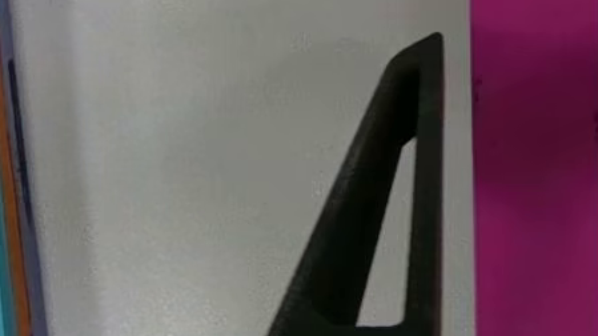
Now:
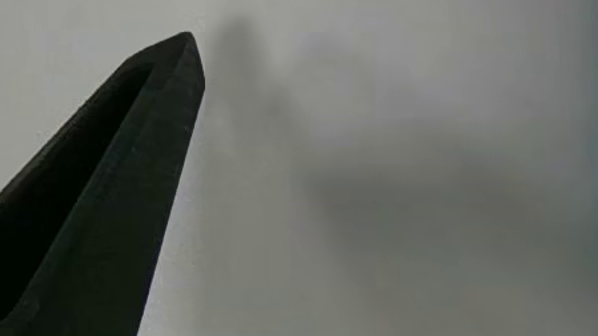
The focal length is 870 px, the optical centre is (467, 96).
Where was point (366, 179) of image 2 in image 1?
out of view
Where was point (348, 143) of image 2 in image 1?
out of view
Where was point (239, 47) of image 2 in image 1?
out of view
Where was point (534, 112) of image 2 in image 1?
out of view
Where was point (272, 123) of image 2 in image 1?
out of view
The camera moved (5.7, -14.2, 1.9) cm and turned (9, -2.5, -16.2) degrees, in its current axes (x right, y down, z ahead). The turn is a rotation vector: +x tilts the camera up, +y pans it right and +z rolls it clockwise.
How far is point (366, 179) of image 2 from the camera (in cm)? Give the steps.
In image 1: out of view, so can't triangulate
Estimated depth ≈ 13.6 cm
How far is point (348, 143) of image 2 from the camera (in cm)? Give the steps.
In image 1: out of view, so can't triangulate
Estimated depth ≈ 13.7 cm
